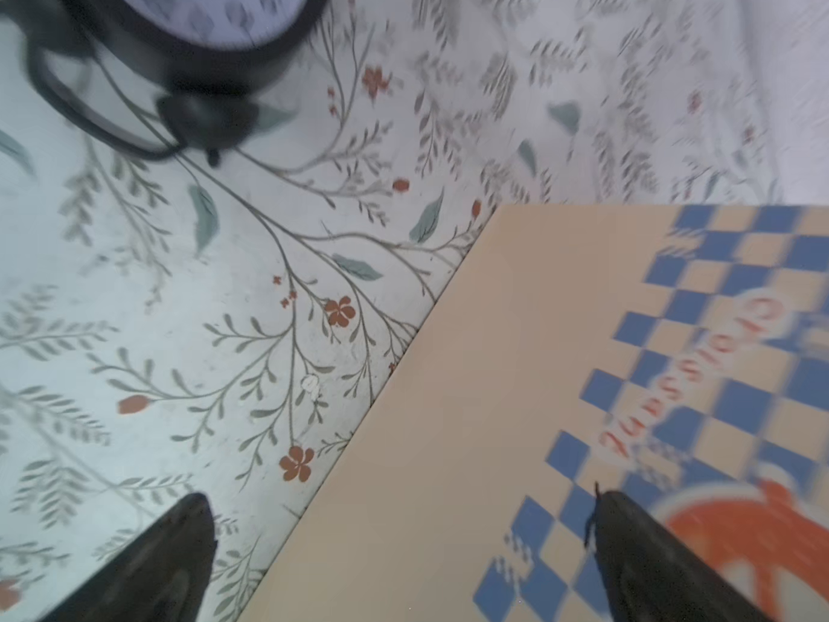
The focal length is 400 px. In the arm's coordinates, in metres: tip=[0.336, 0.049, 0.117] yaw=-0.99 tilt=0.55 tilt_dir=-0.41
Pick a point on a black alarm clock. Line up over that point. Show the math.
Black alarm clock: pixel (203, 2)
Spot straight below the gripper: (294, 358)
Error right in the picture ≈ -0.029 m
Error up in the picture ≈ 0.129 m
Picture right, in the arm's axes = (cos(yaw), sin(yaw)) = (cos(-0.99), sin(-0.99)) = (0.549, -0.836)
Picture up, in the arm's axes = (-sin(yaw), cos(yaw)) = (0.836, 0.549)
Move = error right × picture right + error up × picture up = -0.029 × (0.549, -0.836) + 0.129 × (0.836, 0.549) = (0.092, 0.095) m
Goal = tip + move = (0.336, 0.049) + (0.092, 0.095) = (0.428, 0.144) m
Distance to move = √(0.092² + 0.095²) = 0.132 m
Lined up to begin with (within 0.02 m)? 0.132 ≥ 0.02, so no
